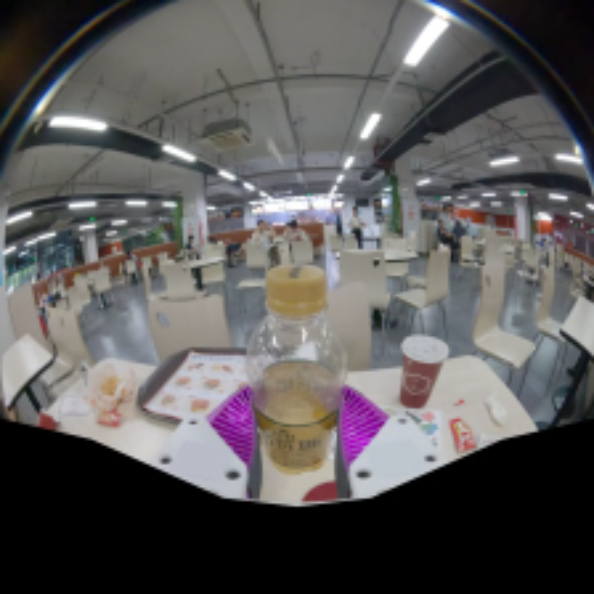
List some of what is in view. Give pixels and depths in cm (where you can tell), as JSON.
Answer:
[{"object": "white tray", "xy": [192, 385], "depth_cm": 46.7}, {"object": "red paper cup", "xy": [422, 369], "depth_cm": 32.3}, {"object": "white table", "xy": [478, 393], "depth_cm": 33.8}, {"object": "clear glass jar", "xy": [295, 380]}, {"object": "small pale packet", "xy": [110, 393]}]

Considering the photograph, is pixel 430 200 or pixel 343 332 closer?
pixel 343 332

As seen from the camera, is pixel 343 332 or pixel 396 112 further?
pixel 396 112

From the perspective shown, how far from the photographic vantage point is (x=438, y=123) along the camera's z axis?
2453 mm

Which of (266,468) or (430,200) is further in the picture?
(430,200)

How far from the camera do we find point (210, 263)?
2.540 meters

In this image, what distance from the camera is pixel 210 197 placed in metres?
7.149

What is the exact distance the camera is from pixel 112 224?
19.543ft

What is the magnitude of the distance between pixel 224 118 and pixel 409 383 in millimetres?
5085

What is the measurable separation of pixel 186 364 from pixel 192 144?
549.4cm

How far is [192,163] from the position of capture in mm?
4531

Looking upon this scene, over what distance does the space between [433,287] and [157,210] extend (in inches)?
331.42

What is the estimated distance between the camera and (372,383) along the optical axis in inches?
17.98

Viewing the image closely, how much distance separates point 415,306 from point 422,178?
6.621 m

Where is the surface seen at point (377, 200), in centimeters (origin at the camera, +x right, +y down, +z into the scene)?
(270.6, -325.6, 710.6)

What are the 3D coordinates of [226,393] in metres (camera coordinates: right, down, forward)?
(-0.151, 0.207, 0.441)

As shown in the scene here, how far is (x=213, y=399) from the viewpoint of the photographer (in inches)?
16.72

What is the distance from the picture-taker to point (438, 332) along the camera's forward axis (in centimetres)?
208.6
